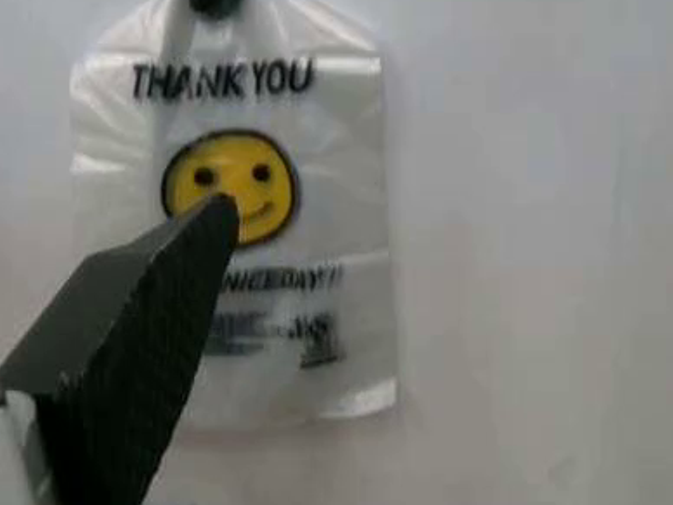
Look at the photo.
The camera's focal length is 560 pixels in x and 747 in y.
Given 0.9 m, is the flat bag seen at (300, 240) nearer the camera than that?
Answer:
Yep
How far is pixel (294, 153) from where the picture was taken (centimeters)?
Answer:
Around 55.3 cm
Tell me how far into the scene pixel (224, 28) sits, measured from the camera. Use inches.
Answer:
Around 21.7 in
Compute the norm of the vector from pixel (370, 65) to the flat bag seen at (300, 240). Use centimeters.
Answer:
Around 14.5 cm
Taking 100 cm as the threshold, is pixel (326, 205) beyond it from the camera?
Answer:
Nope
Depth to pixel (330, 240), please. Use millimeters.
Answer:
Around 565 mm
